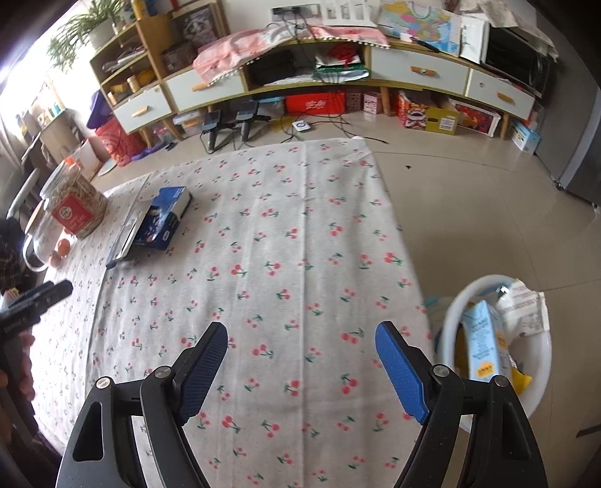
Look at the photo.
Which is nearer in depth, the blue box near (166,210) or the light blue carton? the light blue carton
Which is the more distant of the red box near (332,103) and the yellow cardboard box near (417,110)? the red box
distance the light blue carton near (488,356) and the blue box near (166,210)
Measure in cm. 39.7 cm
